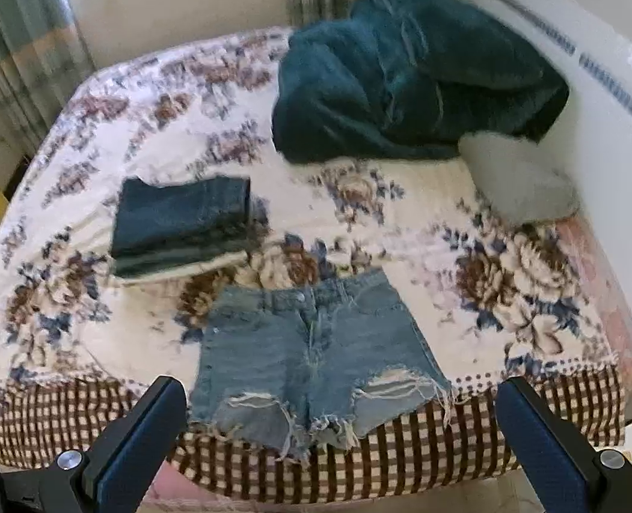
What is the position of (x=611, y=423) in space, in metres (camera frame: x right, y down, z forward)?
(0.619, 0.349, 0.535)

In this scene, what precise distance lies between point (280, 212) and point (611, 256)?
2.891 feet

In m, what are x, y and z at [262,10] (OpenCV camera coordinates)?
(-0.300, -1.287, 1.613)

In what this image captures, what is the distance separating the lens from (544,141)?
3.303 feet

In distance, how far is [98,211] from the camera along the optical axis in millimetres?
939

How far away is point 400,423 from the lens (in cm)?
58.4

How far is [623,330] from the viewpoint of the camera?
2.153ft

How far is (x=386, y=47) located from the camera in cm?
91.9

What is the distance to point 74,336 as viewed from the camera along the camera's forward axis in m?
0.719

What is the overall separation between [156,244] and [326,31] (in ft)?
2.850

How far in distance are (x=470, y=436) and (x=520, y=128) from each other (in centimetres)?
86.6

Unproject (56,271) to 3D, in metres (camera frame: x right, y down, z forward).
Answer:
(-0.711, 0.033, 0.831)

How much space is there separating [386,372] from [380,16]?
3.450 ft

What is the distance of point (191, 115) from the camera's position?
1169 mm

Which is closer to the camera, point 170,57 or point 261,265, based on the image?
point 261,265

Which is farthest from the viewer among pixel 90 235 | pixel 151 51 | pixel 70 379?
pixel 151 51

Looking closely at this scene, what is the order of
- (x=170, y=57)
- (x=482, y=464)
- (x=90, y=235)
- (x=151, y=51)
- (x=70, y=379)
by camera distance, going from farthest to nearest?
(x=151, y=51)
(x=170, y=57)
(x=90, y=235)
(x=70, y=379)
(x=482, y=464)

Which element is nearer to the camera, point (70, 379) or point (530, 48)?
point (70, 379)

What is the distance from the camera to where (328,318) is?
28.11 inches

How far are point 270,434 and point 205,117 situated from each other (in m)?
1.001

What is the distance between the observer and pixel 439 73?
0.833 metres

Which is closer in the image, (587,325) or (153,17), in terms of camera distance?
(587,325)

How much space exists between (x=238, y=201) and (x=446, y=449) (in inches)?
24.41
